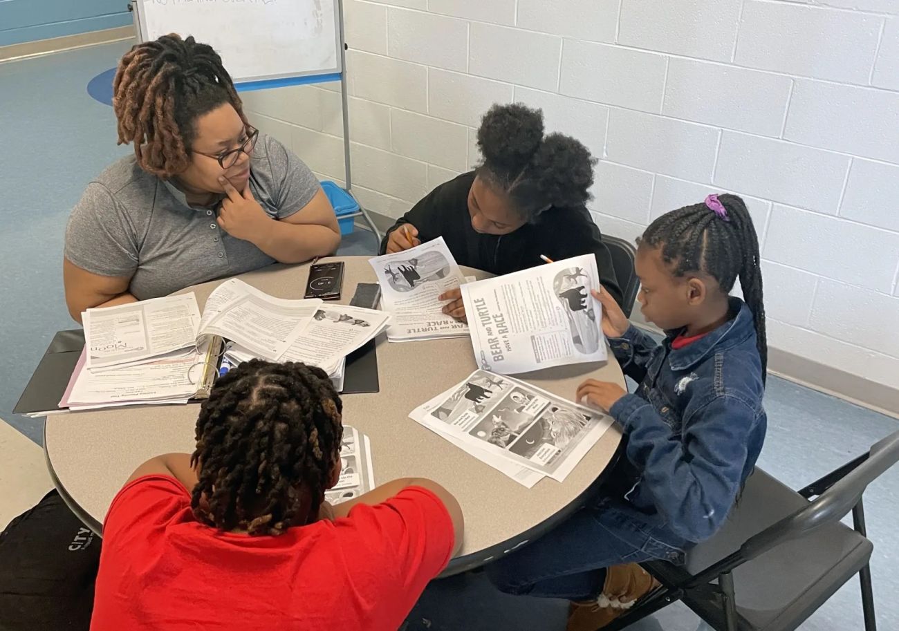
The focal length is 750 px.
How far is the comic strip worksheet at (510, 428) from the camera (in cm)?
130.6
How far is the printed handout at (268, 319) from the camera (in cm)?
154.7
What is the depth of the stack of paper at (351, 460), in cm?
120.2
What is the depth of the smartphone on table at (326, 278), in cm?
176.4
